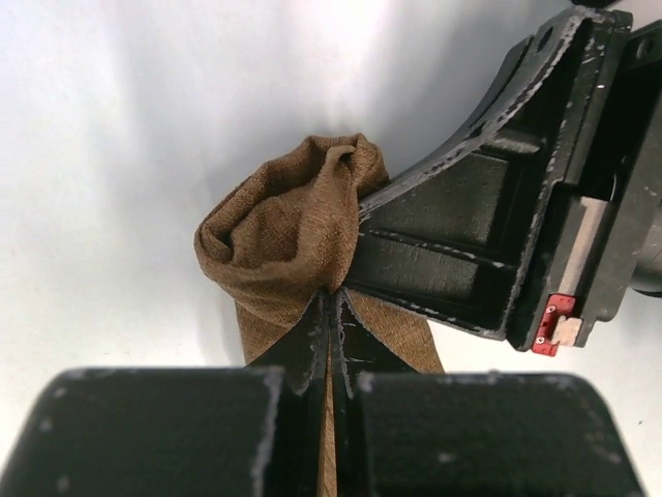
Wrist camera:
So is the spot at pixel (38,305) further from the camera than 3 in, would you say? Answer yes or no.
yes
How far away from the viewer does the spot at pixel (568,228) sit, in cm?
11.3 cm
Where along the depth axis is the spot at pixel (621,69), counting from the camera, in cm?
11.1 cm
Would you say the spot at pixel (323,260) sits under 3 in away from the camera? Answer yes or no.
no
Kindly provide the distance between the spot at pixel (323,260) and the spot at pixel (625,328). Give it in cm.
19.6 cm
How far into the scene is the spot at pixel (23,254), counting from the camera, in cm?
14.5 cm
